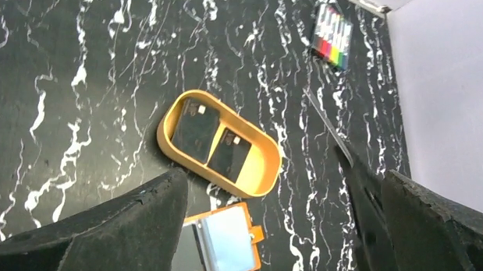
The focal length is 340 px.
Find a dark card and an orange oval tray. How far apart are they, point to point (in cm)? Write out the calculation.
Dark card: pixel (186, 267), depth ≈ 44.0 cm
Orange oval tray: pixel (268, 170), depth ≈ 55.1 cm
Offset across the image ≈ 15.5 cm
Depth offset = 55.1 − 44.0 = 11.1 cm
Straight-line distance = √(offset across the image² + depth offset²) = √(15.5² + 11.1²) = 19.1 cm
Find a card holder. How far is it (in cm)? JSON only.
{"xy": [229, 234], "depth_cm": 48.7}
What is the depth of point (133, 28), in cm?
49.1
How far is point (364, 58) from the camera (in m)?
0.837
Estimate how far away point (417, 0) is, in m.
0.917
